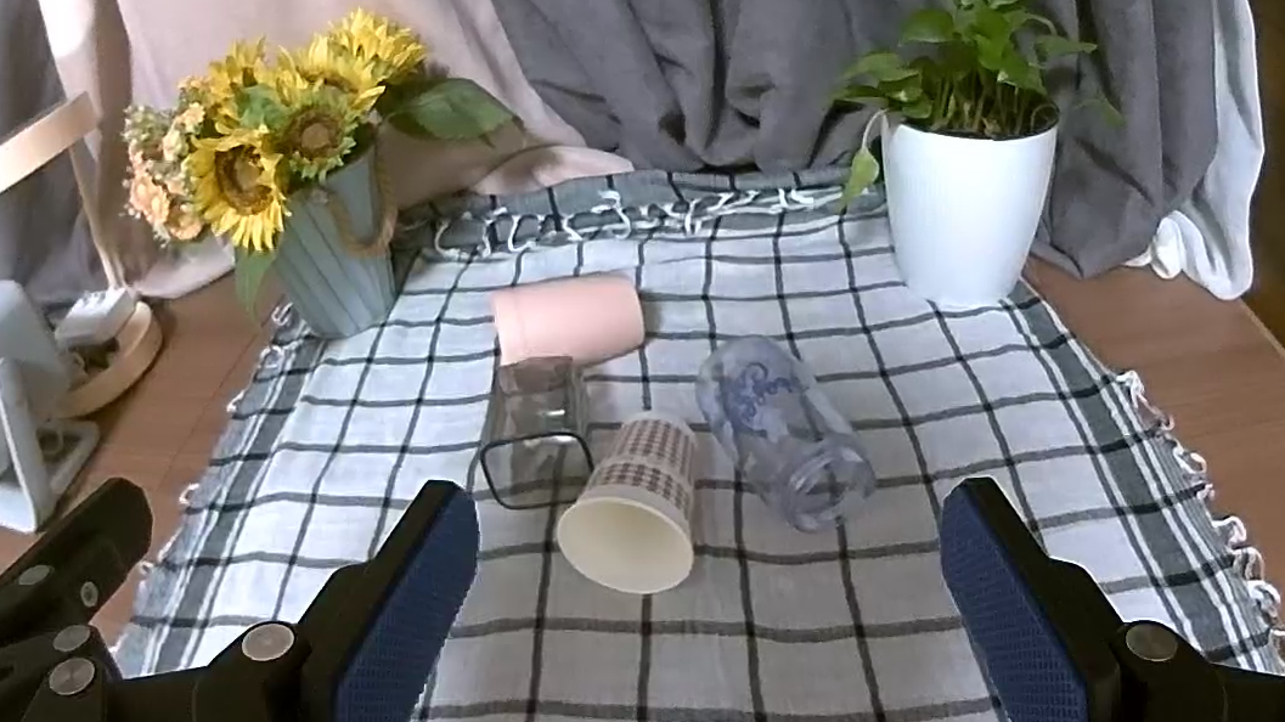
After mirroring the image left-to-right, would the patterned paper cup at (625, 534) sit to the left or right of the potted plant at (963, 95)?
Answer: Right.
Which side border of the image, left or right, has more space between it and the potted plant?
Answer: Left.
